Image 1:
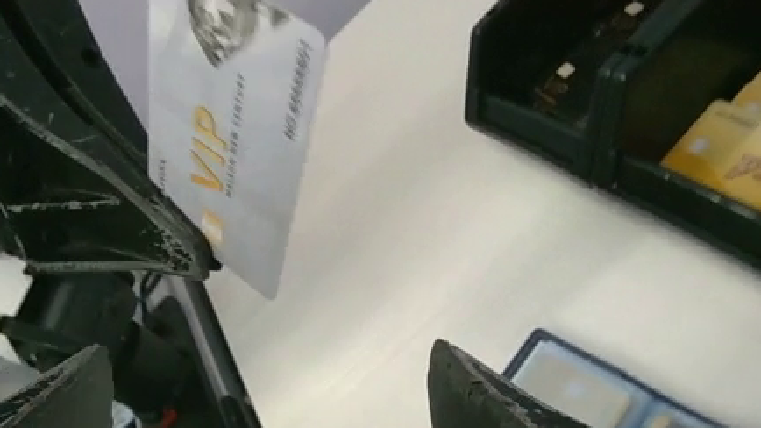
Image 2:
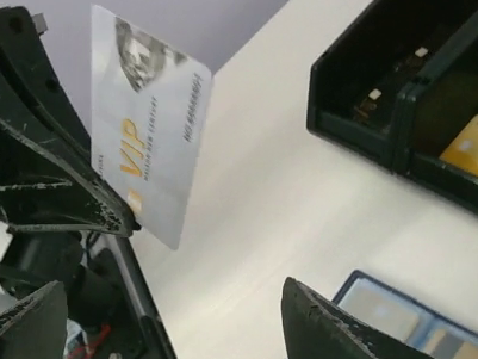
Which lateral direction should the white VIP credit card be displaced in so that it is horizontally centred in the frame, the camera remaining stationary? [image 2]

Right.

